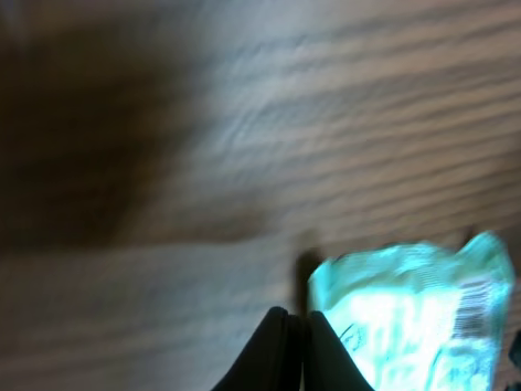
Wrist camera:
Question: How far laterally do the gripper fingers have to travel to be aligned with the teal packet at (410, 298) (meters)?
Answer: Roughly 0.043 meters right.

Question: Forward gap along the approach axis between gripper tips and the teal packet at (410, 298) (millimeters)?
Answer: Approximately 32 millimeters.

